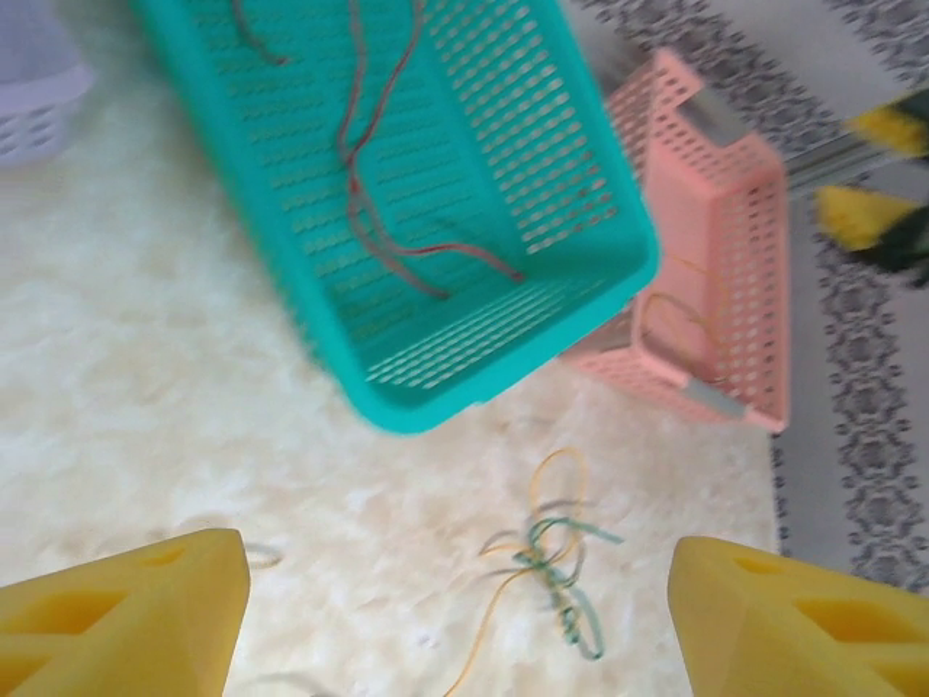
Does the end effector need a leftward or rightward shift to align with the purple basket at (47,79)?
left
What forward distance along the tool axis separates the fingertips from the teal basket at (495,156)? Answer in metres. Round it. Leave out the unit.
0.39
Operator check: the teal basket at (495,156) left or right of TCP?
right
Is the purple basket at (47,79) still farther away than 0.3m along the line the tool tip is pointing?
no
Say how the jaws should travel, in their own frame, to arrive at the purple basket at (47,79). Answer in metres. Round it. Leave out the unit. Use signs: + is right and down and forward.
[-0.16, -0.07, 0.18]
